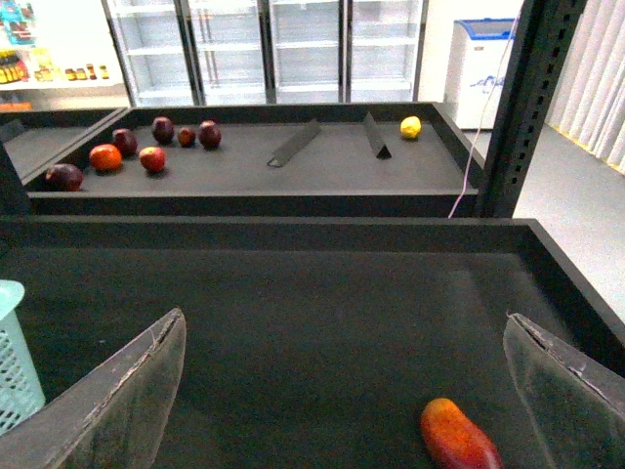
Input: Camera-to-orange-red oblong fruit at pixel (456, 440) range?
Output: I'd say 43.3 cm.
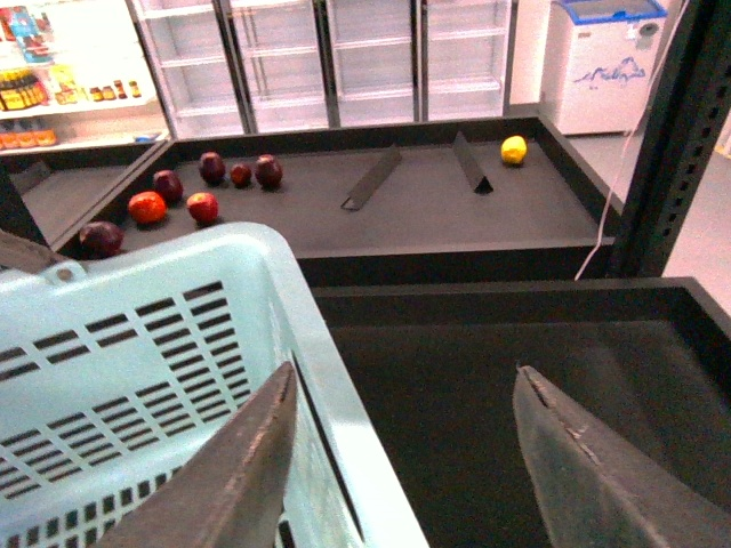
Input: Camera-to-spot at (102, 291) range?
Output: I'd say 26.9 cm.
